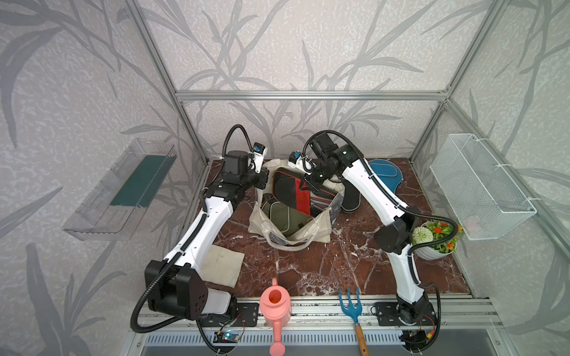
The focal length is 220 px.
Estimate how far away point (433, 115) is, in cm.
104.5
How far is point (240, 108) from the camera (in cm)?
103.1
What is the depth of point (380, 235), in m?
0.574
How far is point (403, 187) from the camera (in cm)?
111.4
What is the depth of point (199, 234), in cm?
46.6
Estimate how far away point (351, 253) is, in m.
0.895
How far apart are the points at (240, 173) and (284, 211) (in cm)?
35.0
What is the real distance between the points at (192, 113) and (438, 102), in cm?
114.8
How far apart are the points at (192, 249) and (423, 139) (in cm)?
116.3
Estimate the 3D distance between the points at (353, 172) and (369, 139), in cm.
69.1
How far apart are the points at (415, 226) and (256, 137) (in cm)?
87.0
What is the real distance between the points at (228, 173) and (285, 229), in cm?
37.2
